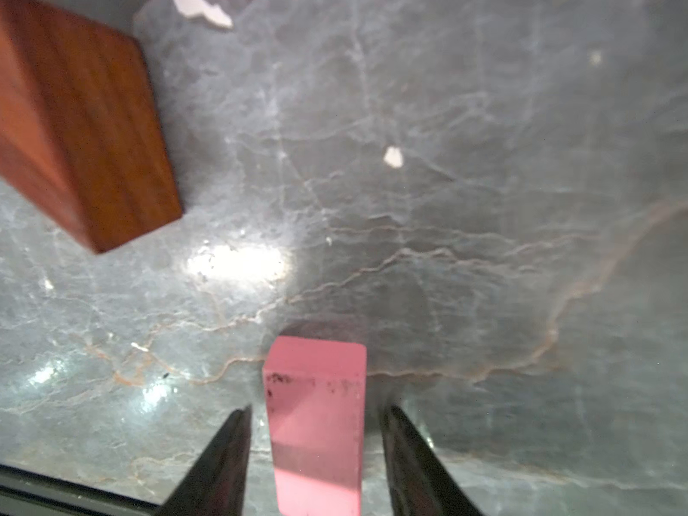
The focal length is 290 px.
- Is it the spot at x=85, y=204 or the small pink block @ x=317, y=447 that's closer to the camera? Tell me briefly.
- Closer: the spot at x=85, y=204
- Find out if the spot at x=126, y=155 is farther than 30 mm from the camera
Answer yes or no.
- Yes.
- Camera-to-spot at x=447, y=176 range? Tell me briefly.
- Around 70 mm.
